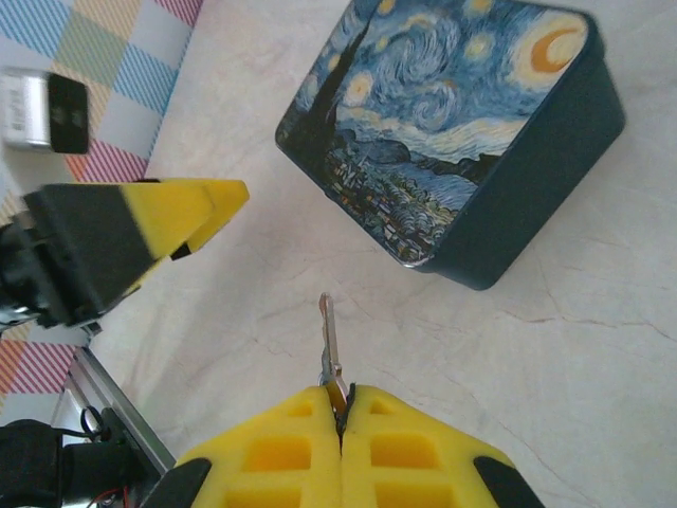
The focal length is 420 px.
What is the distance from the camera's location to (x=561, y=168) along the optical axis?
0.20 m

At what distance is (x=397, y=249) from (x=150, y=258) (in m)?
0.11

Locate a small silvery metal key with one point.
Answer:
[330,337]

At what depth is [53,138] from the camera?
0.22m

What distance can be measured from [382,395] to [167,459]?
437 millimetres

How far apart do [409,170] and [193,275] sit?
355 mm

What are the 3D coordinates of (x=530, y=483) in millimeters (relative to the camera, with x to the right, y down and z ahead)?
(98, 113, 204)

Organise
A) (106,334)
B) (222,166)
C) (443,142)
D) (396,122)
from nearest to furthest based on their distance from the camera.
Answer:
(443,142) → (396,122) → (222,166) → (106,334)

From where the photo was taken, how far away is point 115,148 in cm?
71.2

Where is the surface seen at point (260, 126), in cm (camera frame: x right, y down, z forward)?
(-8.2, -14.6, 46.9)

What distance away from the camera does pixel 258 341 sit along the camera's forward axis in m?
0.38

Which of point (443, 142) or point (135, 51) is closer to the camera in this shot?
point (443, 142)

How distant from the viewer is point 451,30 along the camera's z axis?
21.2 centimetres

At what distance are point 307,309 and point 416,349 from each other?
4.29 inches

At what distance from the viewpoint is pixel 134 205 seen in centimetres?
17.9

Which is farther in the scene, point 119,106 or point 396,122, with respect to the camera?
point 119,106

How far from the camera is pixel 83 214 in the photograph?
0.18m

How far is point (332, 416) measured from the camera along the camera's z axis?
0.252 feet
